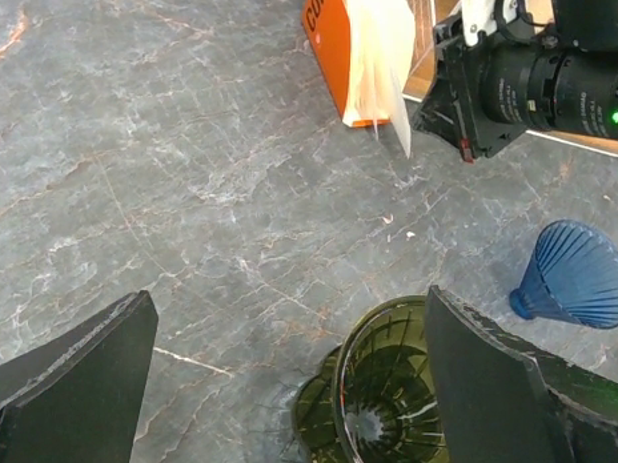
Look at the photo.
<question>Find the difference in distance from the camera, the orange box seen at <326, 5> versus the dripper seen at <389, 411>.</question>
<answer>Approx. 191 millimetres</answer>
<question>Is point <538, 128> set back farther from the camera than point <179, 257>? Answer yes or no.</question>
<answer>No</answer>
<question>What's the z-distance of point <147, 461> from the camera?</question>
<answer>Approx. 373 millimetres</answer>
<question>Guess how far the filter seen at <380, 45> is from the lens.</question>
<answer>Approx. 507 millimetres</answer>
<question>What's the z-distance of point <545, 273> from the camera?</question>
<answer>Approx. 499 millimetres</answer>
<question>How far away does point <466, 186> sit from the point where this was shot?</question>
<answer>Approx. 578 millimetres</answer>
